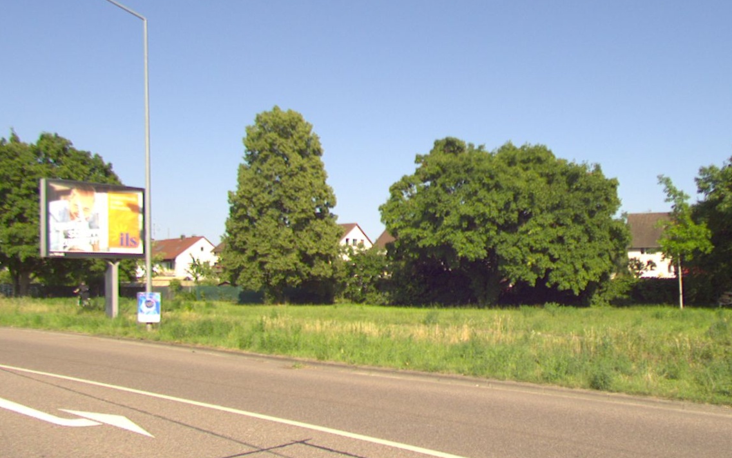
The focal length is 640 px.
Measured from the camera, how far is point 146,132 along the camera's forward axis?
2070cm

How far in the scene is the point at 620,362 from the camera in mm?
10528

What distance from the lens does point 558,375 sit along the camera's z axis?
921 centimetres

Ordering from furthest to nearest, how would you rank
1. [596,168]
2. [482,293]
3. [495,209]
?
[482,293]
[596,168]
[495,209]

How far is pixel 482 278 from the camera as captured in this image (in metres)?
42.7

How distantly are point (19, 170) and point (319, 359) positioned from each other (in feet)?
170

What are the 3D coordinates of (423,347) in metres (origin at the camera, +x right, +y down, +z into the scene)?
(1.15, 2.27, 12.59)

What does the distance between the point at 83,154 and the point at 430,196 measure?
125 feet

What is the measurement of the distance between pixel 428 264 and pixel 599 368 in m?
35.7

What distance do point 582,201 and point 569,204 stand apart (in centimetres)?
78

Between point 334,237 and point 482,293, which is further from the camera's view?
point 334,237

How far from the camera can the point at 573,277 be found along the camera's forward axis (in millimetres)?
34988

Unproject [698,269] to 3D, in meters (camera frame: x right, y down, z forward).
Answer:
(21.47, 2.53, 39.69)

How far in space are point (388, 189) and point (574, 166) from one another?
1281 centimetres

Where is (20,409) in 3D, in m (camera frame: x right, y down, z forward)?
(-4.24, 2.18, 8.20)

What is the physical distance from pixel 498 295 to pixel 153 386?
34.0 metres

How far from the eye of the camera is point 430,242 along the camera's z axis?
3751 centimetres

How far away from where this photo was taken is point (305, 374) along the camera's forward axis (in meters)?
11.8

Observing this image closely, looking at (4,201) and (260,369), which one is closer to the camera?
(260,369)

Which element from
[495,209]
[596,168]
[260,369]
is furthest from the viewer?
[596,168]

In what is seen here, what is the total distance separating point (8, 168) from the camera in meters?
55.9

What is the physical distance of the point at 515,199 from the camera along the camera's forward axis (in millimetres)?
34928

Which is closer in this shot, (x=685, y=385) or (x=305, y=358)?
(x=685, y=385)
